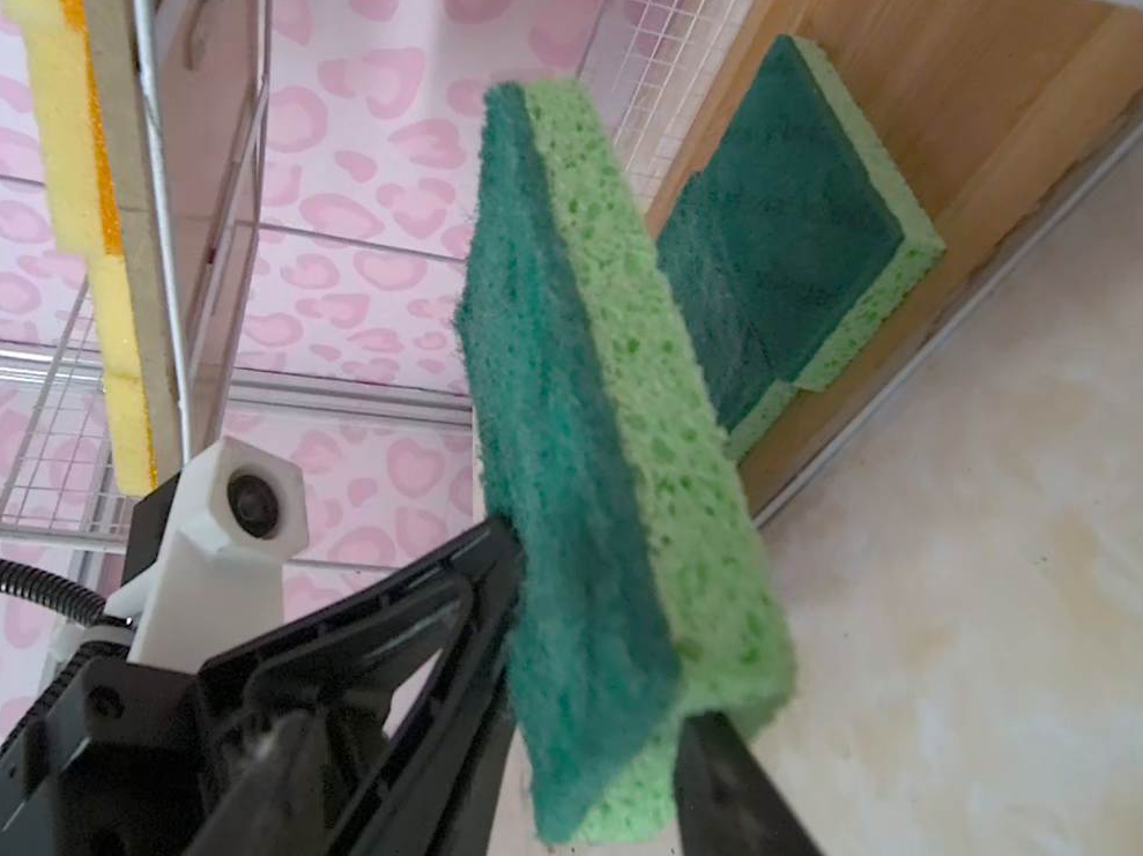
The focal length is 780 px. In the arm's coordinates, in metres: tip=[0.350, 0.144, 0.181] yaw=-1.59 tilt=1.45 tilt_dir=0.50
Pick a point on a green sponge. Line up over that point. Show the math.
Green sponge: pixel (651, 631)
Going straight down, the gripper lands at: (614, 761)
Error right in the image ≈ 0.015 m
Error up in the image ≈ 0.011 m
Image right, in the arm's axes = (cos(yaw), sin(yaw)) = (cos(-1.59), sin(-1.59)) = (-0.019, -1.000)
Image up, in the arm's axes = (-sin(yaw), cos(yaw)) = (1.000, -0.019)
Move = error right · image right + error up · image up = 0.015 · (-0.019, -1.000) + 0.011 · (1.000, -0.019) = (0.011, -0.015) m
Goal = tip + move = (0.350, 0.144) + (0.011, -0.015) = (0.361, 0.129) m
Length of the move = √(0.011² + (-0.015)²) = 0.019 m
Lined up already (within 0.02 m)? 0.019 < 0.02, so yes
